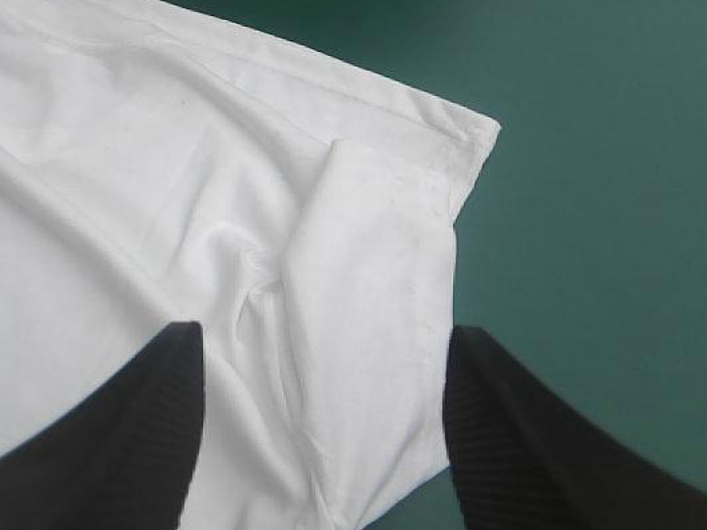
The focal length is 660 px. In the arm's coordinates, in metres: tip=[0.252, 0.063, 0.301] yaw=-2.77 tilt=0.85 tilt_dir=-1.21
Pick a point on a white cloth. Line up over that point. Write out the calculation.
White cloth: pixel (122, 162)
Going straight down, the gripper lands at: (309, 479)
Gap right in the picture ≈ -0.115 m
Gap up in the picture ≈ 0.170 m
Picture right, in the arm's axes = (cos(yaw), sin(yaw)) = (cos(-2.77), sin(-2.77)) = (-0.932, -0.363)
Picture up, in the arm's axes = (-sin(yaw), cos(yaw)) = (0.363, -0.932)
Move = gap right * picture right + gap up * picture up = -0.115 * (-0.932, -0.363) + 0.170 * (0.363, -0.932) = (0.169, -0.117) m
Target = tip + move = (0.252, 0.063) + (0.169, -0.117) = (0.421, -0.054) m
Distance to move = sqrt(0.169^2 + (-0.117)^2) = 0.206 m
Already lined up (within 0.02 m)? 0.206 >= 0.02, so no
